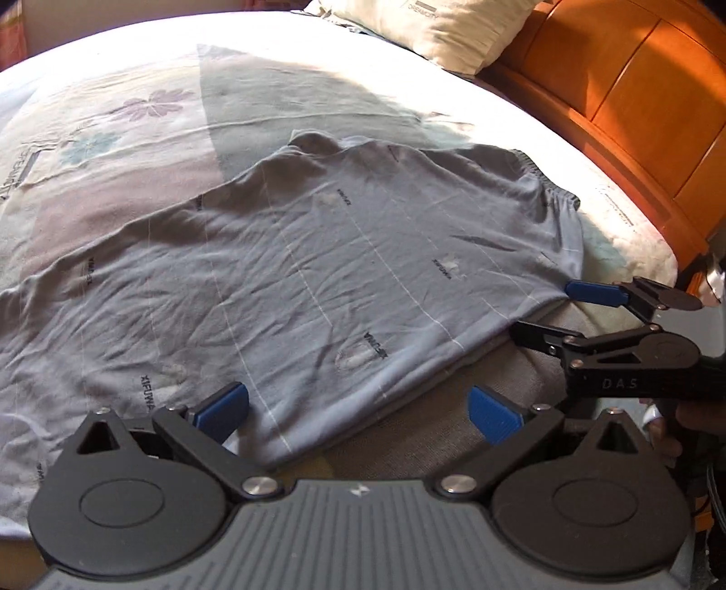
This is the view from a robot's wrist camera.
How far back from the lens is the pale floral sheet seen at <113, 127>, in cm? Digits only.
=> 26.2
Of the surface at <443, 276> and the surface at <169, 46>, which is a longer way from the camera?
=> surface at <169, 46>
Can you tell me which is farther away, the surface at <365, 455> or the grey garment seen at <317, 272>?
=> grey garment seen at <317, 272>
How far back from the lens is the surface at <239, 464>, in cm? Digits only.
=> 6.7
